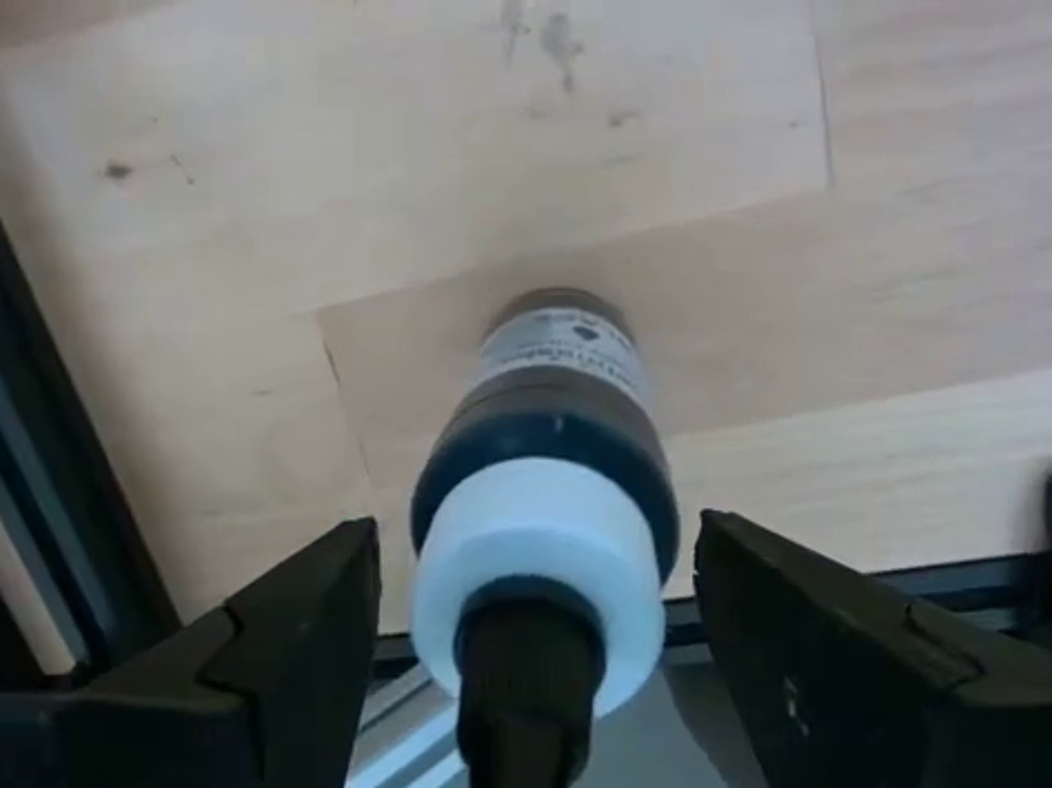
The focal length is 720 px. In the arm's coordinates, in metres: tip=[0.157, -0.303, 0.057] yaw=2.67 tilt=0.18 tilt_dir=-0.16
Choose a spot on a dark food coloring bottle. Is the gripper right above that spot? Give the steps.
Dark food coloring bottle: at (547, 476)
Spot straight below the gripper: (531, 532)
Gap right in the image ≈ 0.002 m
Gap up in the image ≈ 0.018 m
Image right, in the arm's axes = (cos(yaw), sin(yaw)) = (cos(2.67), sin(2.67)) = (-0.891, 0.454)
Image up, in the arm's axes = (-sin(yaw), cos(yaw)) = (-0.454, -0.891)
Move = gap right · image right + gap up · image up = 0.002 · (-0.891, 0.454) + 0.018 · (-0.454, -0.891) = (-0.010, -0.015) m
New position = tip + move = (0.157, -0.303) + (-0.010, -0.015) = (0.147, -0.318) m
Length of the move = √((-0.010)² + (-0.015)²) = 0.018 m
Lined up (within 0.02 m)? 0.018 < 0.02, so yes
